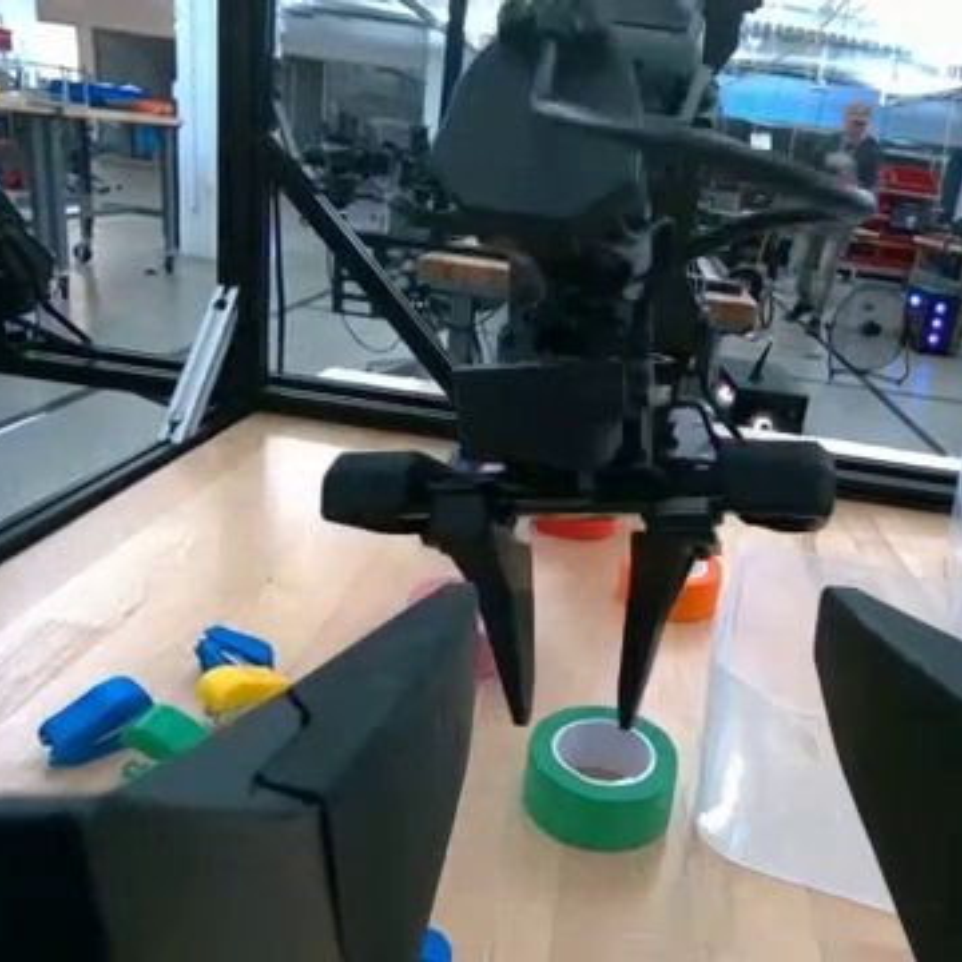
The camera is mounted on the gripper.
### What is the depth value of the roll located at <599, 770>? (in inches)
That's 14 inches.

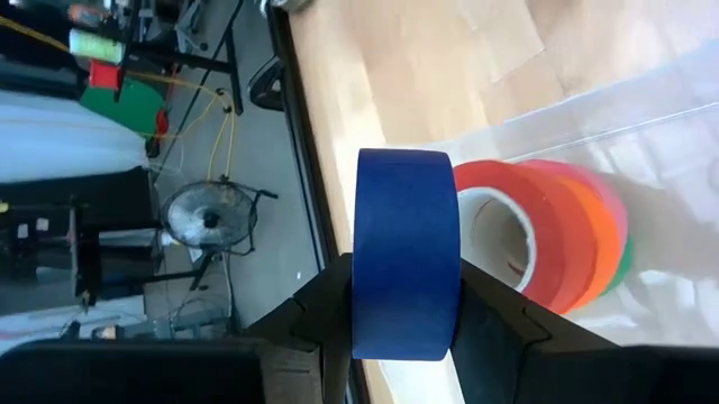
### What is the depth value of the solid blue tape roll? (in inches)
That's 3 inches.

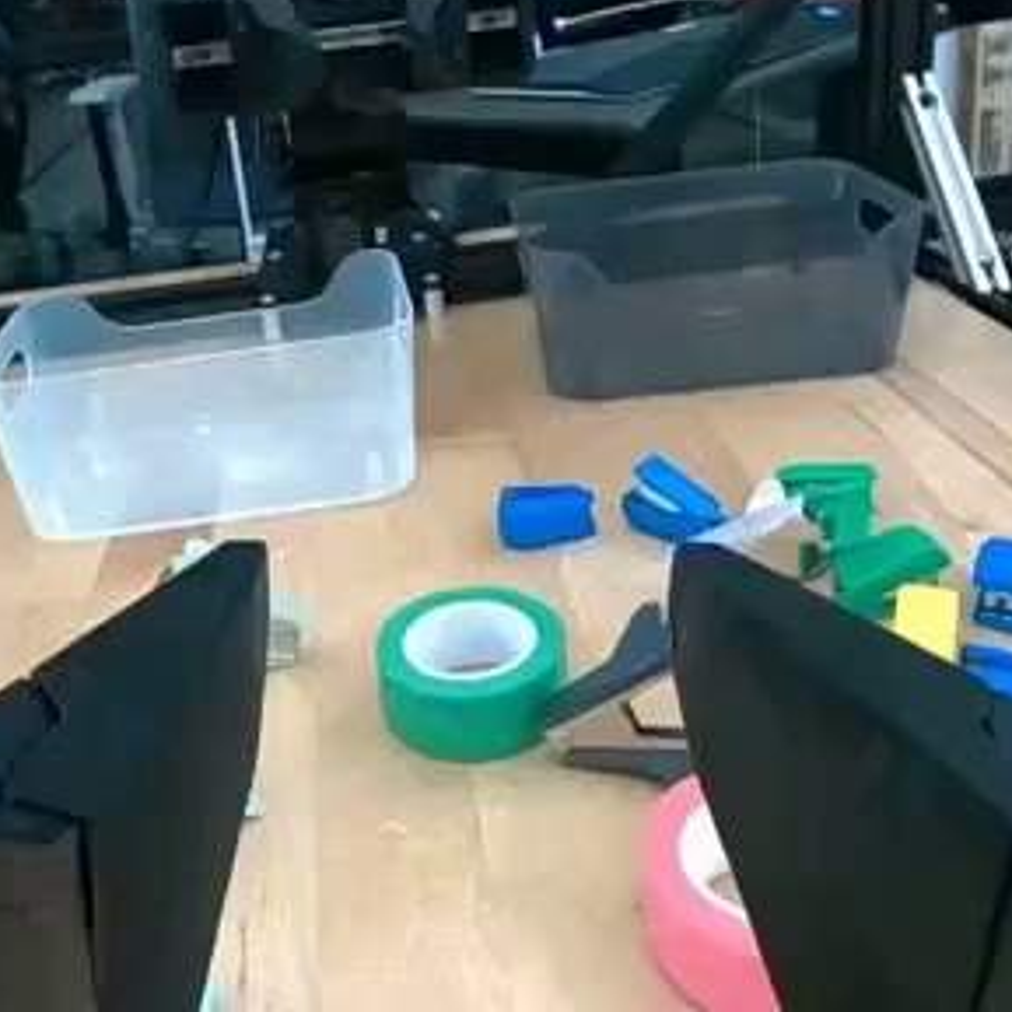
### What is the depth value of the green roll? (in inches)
That's 15 inches.

